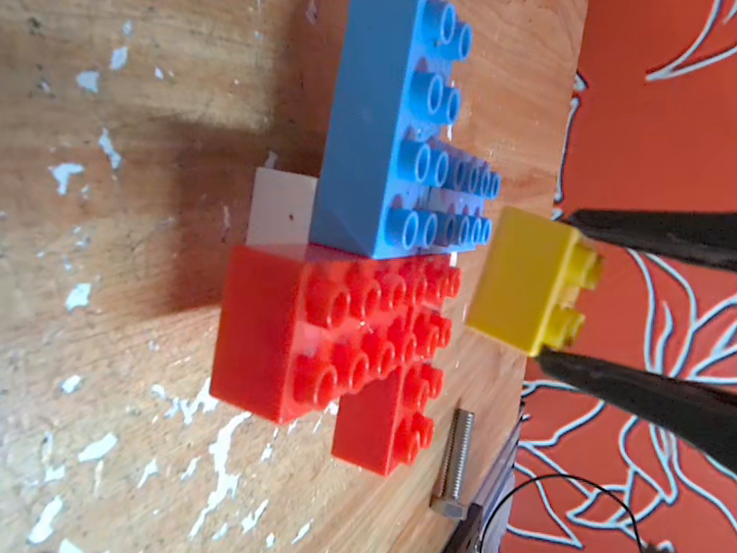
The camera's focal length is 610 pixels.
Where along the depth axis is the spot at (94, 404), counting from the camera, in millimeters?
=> Approx. 125 millimeters
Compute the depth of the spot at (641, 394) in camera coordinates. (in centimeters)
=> Approx. 16.5 centimeters
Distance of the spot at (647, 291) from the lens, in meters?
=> Approx. 0.669 meters
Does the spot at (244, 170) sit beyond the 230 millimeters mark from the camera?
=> No
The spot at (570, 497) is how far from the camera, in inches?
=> Approx. 29.1 inches
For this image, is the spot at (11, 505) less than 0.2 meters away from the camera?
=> Yes
